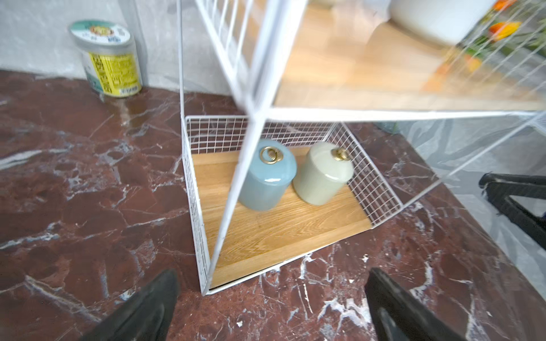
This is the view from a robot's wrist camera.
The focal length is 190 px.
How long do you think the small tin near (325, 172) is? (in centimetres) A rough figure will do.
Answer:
10
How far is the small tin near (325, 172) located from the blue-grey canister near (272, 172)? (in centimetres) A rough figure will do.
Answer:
9
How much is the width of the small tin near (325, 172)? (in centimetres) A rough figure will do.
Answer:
7
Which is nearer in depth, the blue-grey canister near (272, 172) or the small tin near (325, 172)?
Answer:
blue-grey canister
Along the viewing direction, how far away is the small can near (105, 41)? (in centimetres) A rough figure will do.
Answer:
29
